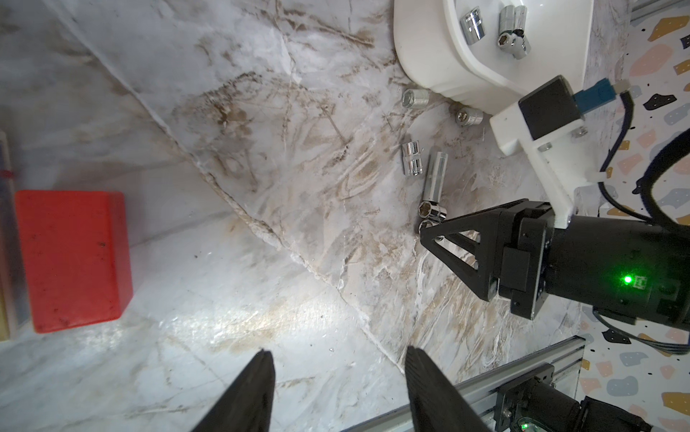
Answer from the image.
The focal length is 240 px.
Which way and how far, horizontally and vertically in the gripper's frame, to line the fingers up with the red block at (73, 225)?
left: 11.6 cm, then up: 4.0 cm
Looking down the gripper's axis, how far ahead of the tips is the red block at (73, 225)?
3.1 cm
